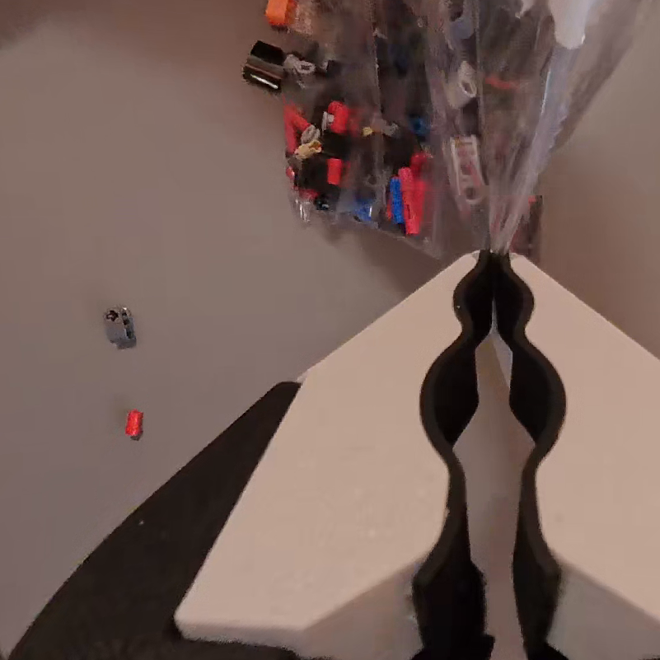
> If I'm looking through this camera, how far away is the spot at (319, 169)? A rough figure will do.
Approx. 28 cm.
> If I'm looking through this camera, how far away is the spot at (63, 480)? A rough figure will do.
Approx. 33 cm.
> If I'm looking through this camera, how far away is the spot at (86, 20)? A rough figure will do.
Approx. 32 cm.
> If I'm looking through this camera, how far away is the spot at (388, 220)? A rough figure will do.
Approx. 27 cm.
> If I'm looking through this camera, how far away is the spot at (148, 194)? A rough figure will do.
Approx. 31 cm.
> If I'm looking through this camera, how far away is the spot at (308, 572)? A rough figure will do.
Approx. 7 cm.
